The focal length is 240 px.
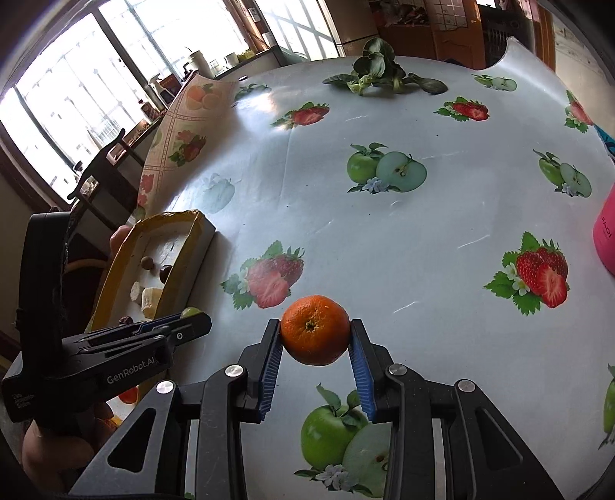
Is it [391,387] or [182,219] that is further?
[182,219]

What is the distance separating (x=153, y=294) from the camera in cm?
24.1

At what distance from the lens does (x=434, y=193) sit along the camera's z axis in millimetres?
209

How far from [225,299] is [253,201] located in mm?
132

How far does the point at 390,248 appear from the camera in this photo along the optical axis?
0.650 ft

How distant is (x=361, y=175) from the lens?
24.8cm

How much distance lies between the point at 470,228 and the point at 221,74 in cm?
162.4

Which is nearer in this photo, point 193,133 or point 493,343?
point 493,343

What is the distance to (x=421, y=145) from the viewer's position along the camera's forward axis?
239mm

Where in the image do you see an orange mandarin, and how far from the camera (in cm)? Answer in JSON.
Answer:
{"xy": [314, 329], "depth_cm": 10.1}

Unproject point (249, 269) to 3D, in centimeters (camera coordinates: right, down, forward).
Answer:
(-6.8, 0.4, 24.3)

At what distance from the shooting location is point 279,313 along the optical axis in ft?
0.670

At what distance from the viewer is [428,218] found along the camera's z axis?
199 millimetres

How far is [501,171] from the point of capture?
0.188 meters

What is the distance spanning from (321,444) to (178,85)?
5.430ft

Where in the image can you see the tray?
(181, 246)

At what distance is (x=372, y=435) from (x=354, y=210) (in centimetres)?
20.0

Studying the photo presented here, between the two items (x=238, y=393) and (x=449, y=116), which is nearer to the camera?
(x=238, y=393)

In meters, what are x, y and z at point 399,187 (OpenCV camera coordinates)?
(0.089, -0.081, 0.227)
